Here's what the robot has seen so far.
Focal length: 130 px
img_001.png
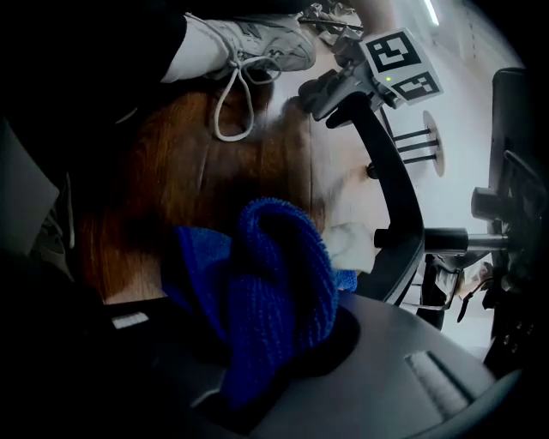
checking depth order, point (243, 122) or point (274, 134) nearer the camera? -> point (243, 122)
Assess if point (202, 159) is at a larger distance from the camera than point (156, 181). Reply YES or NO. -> YES
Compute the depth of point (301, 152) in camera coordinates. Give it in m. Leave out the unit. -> 0.209
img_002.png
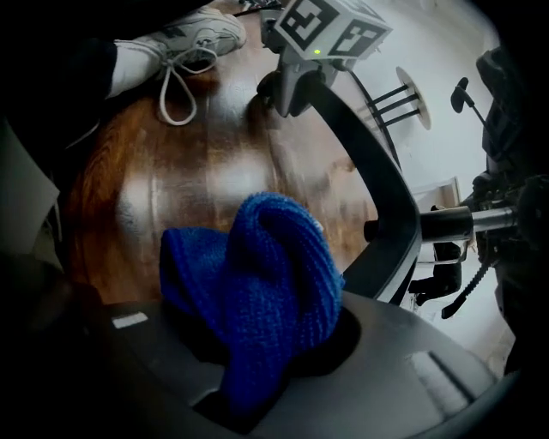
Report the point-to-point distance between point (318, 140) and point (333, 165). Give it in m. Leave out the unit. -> 0.075
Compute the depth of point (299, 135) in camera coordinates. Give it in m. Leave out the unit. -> 0.253
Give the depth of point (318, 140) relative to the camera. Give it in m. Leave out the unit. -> 0.291
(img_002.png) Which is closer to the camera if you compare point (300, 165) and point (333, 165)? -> point (300, 165)
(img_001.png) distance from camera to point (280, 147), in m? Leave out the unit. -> 0.183
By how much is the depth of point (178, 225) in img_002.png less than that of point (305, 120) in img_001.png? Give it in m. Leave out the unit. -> 0.098
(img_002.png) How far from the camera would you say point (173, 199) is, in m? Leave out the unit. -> 0.124
